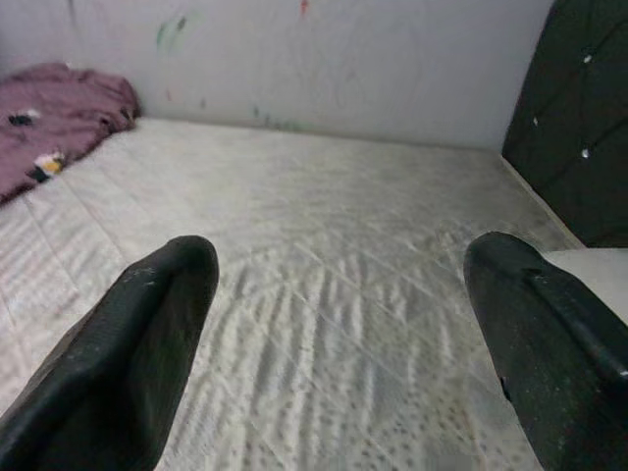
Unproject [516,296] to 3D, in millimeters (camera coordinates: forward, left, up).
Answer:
(76, -38, -12)

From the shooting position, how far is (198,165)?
1050 mm

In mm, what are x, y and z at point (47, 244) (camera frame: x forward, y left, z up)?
(728, 494, -18)

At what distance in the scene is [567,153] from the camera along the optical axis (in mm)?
938

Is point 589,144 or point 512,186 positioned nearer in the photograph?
point 589,144

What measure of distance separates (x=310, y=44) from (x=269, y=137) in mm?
304

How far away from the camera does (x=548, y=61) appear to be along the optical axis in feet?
3.475

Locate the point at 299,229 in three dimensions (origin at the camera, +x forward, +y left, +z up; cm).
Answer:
(82.8, 3.6, 1.3)

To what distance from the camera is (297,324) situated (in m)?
0.606

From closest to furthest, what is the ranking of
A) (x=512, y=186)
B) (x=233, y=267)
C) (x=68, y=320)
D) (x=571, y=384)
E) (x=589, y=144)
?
(x=571, y=384)
(x=68, y=320)
(x=233, y=267)
(x=589, y=144)
(x=512, y=186)

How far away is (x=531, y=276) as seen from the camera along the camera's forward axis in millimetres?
74

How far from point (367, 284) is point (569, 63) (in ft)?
2.551

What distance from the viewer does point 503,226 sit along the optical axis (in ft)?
2.950

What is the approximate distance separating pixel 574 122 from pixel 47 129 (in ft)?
4.441

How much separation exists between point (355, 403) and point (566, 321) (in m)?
0.482

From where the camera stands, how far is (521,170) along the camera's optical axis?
3.734 feet

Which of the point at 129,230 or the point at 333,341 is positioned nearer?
the point at 333,341

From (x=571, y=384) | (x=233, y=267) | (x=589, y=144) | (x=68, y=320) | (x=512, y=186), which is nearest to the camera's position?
(x=571, y=384)

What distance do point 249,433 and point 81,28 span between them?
4.389 ft

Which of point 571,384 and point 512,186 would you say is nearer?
point 571,384

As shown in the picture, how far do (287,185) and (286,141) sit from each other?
305 millimetres

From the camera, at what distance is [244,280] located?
2.236ft

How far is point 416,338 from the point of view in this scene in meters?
0.603
